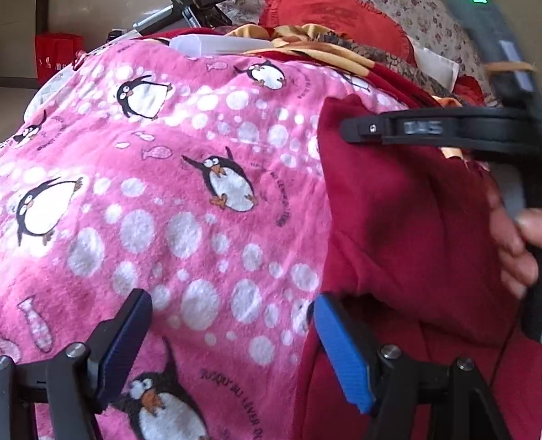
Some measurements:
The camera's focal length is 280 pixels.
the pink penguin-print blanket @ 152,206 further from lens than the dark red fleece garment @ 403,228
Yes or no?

No

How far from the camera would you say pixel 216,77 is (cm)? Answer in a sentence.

In camera coordinates, pixel 216,77 has a depth of 22.7 cm.

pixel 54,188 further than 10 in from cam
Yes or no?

No

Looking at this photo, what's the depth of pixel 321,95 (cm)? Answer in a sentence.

From the viewpoint of this photo, pixel 321,95 is 24.4 cm away.

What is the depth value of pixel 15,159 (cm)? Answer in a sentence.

The distance from the camera to pixel 15,159 is 14.0 cm.

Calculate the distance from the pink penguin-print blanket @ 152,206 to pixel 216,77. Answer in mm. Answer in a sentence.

As the crow flies, the pink penguin-print blanket @ 152,206 to pixel 216,77 is 154 mm.

